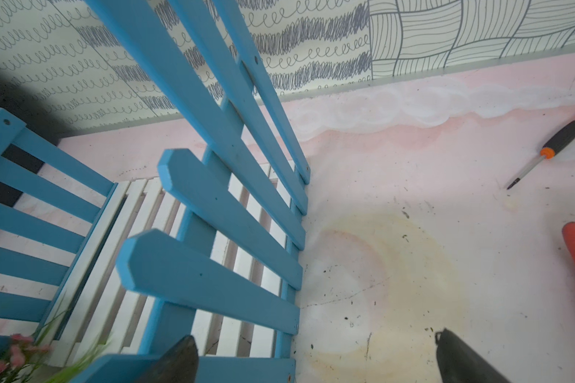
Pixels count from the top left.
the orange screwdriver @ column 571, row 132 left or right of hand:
Right.
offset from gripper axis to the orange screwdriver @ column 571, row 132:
Right: 24 cm, then up: 5 cm.
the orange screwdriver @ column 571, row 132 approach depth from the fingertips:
17 cm.
